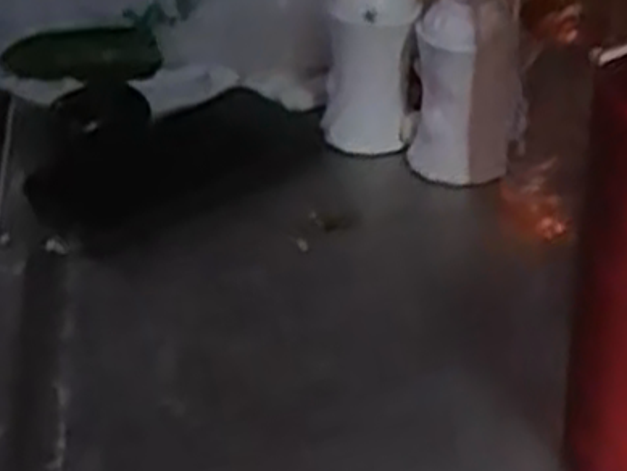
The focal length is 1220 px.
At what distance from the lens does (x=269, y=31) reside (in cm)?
79.0

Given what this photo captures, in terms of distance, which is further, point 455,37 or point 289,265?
point 455,37

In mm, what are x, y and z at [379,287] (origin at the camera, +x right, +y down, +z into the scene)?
(35, 28, 641)

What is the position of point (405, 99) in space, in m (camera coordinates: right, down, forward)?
(0.061, -0.091, 0.811)

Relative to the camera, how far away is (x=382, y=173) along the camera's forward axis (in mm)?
754

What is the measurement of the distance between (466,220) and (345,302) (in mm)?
123

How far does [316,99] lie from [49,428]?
0.359m

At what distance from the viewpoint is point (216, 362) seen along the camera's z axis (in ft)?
1.914

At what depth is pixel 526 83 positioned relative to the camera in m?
0.681

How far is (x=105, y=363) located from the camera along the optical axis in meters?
0.574

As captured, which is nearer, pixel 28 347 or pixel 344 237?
pixel 28 347

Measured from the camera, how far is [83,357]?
1.884ft

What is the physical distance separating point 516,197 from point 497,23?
0.102 metres

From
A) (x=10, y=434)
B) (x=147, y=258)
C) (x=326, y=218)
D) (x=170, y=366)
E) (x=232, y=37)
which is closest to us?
(x=10, y=434)

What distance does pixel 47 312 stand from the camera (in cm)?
58.7

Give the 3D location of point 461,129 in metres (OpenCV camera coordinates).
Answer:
(0.089, -0.063, 0.728)

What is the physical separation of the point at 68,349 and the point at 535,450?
8.65 inches

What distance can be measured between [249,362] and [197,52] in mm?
275

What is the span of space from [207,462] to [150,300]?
100 millimetres

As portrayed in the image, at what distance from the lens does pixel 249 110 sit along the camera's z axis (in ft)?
2.653

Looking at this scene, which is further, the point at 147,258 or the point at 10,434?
the point at 147,258

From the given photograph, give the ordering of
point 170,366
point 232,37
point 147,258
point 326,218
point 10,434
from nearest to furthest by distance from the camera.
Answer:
point 10,434 < point 170,366 < point 147,258 < point 326,218 < point 232,37

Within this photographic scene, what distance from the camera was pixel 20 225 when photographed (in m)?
0.669
